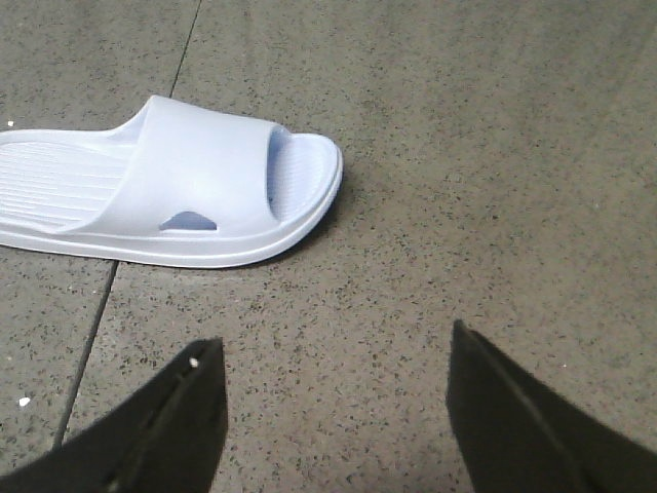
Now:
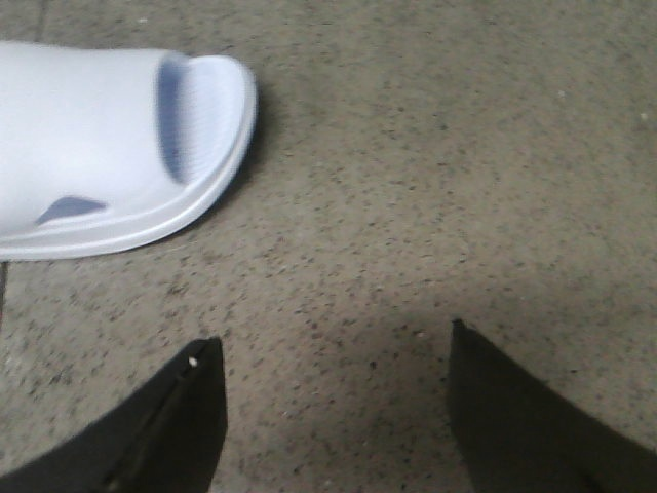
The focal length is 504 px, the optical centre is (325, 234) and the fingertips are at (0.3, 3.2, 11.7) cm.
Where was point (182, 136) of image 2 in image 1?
[280, 188]
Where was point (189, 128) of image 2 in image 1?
[286, 184]
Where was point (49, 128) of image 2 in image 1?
[186, 158]
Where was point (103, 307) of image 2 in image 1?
[193, 310]
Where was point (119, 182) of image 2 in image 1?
[230, 207]
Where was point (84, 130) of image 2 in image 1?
[211, 165]
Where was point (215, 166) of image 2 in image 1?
[304, 212]
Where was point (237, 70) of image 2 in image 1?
[328, 146]
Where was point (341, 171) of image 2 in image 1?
[405, 237]
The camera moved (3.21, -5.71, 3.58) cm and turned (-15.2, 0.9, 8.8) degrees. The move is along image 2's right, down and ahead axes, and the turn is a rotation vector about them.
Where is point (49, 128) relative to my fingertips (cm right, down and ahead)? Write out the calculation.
Match in image 1: (186, 158)
Lens distortion: small
Corrected for the turn = (186, 158) rotated by (15.2, -0.9, -8.8) degrees = (145, 37)
Parallax in x = 145 - 49 = 96 px
Pixels from centre = 145 - 325 = -180 px
Depth = (focal length * move right - pixels from centre * move ahead) / parallax = (504 * 3.21 - (-180) * 3.58) / 96 = (1617.84 - (-644.4)) / 96 = 2262.24 / 96 = 23.6 cm
Right of the camera: about -12.8 cm
Down from the camera: about -4.9 cm
From the fingertips = (right, down, depth) - fingertips = (-12.8, -4.9, 23.6) - (0.3, 3.2, 11.7) = (-13.1, -8.1, 11.9) cm
Is that point where the fingertips would close? no
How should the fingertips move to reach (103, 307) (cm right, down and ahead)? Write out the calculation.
Match in image 1: (193, 310)
Lens distortion: small
Corrected for the turn = (193, 310) rotated by (15.2, -0.9, -8.8) degrees = (189, 196)
Parallax in y = 196 - 307 = -111 px
Pixels from centre = 196 - 234 = -38 px
Depth = (focal length * move down - pixels from centre * move ahead) / parallax = (504 * (-5.71) - (-38) * 3.58) / (-111) = (-2877.84 - (-136.04)) / (-111) = -2741.8 / (-111) = 24.7 cm
Right of the camera = (x - centre x) * depth / focal length = (103 - 325) * 24.7 / 504 = -10.9 cm
Down from the camera = (y - centre y) * depth / focal length = (307 - 234) * 24.7 / 504 = 3.6 cm
From the fingertips = (right, down, depth) - fingertips = (-10.9, 3.6, 24.7) - (0.3, 3.2, 11.7) = (-11.2, 0.4, 13.0) cm
Is that point where the fingertips would close? no
